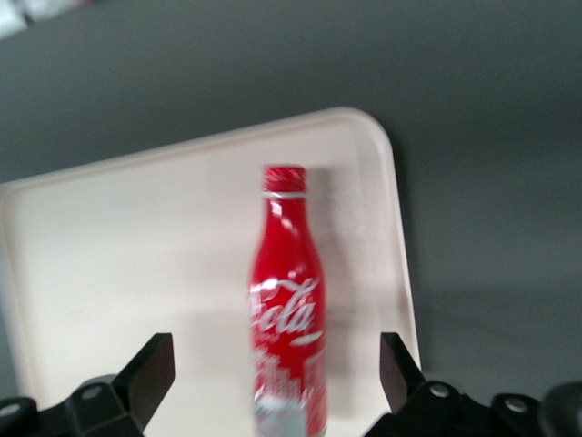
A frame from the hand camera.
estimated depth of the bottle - 23.1 centimetres
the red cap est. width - 1.8 centimetres
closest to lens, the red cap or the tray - the red cap
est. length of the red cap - 2.8 centimetres
